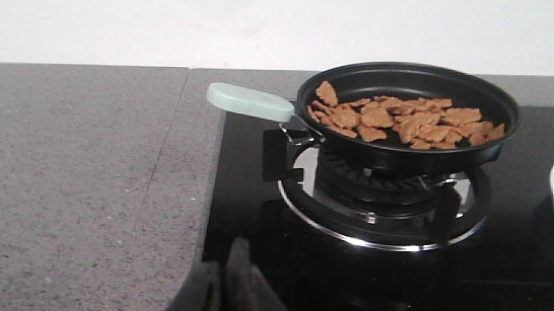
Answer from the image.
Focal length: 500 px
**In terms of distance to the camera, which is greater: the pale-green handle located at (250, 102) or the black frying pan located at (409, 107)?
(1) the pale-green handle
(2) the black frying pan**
(2)

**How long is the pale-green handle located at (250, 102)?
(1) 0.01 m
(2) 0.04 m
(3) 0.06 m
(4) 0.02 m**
(3)

